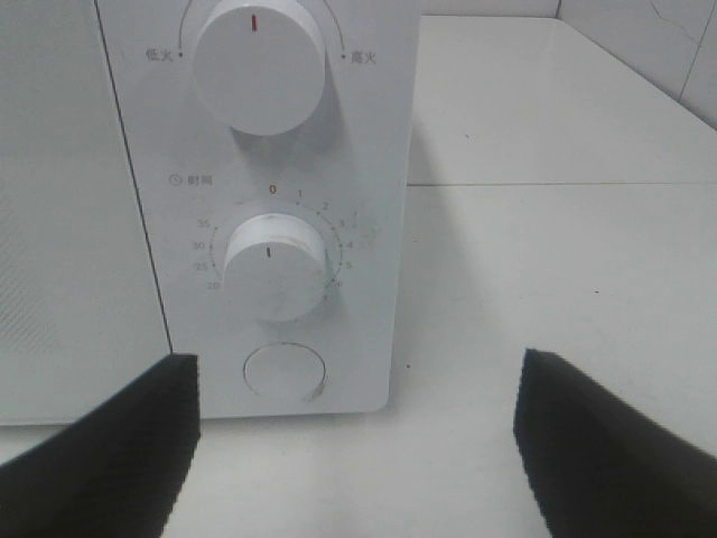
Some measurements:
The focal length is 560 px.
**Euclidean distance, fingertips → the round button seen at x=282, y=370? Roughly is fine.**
0.13 metres.

